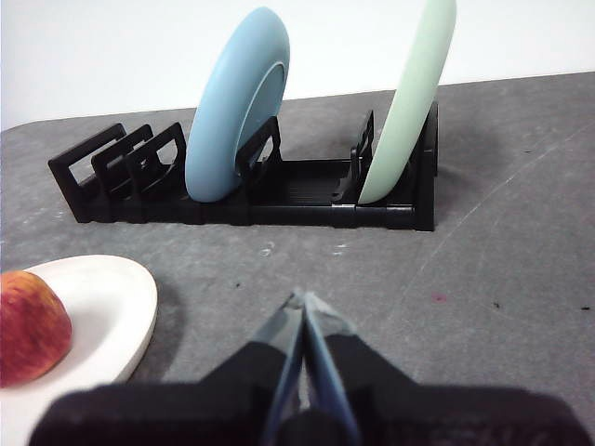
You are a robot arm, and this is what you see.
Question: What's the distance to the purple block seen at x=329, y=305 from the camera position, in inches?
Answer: Not in view.

